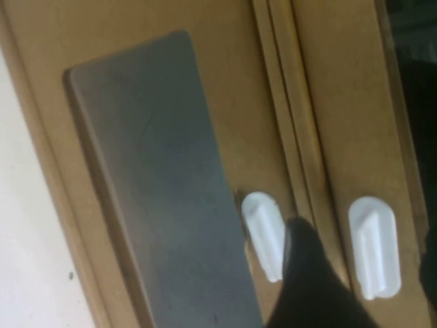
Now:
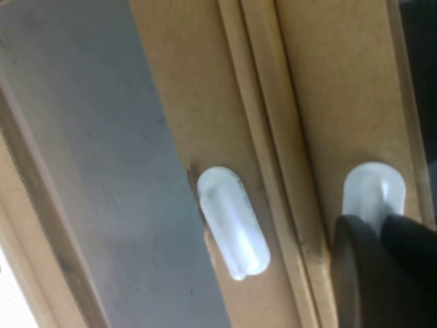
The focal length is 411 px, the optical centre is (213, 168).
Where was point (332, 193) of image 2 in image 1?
[345, 214]
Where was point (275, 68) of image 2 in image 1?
[304, 123]
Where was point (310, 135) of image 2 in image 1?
[329, 171]
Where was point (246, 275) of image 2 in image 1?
[278, 277]
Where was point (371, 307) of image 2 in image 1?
on the gripper
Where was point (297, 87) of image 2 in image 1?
[320, 136]
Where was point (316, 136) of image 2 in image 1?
[334, 172]
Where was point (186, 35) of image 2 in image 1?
[238, 97]
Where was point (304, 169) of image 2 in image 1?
[324, 196]
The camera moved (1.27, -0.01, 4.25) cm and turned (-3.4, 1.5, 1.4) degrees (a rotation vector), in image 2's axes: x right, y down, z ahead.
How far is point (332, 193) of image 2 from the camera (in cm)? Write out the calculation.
Same point in image 1: (345, 214)
Lens distortion: small
Corrected for the turn = (345, 214) rotated by (3.4, -1.5, -1.4) degrees = (333, 186)
Disparity in y = 186 − 193 = -7 px, too small to triangulate
Estimated depth ≈ 11.5 cm
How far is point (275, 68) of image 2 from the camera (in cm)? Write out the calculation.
Same point in image 1: (304, 123)
Lens distortion: small
Corrected for the turn = (304, 123) rotated by (3.4, -1.5, -1.4) degrees = (292, 96)
Disparity in y = 96 − 68 = 28 px
Pixels from centre = 96 − 168 = -72 px
Depth = (focal length × move down − pixels from centre × move ahead) ÷ disparity = (411 × (-0.01) − (-72) × 4.25) ÷ 28 = (-4.11 − (-306)) ÷ 28 = 301.89 ÷ 28 = 10.8 cm
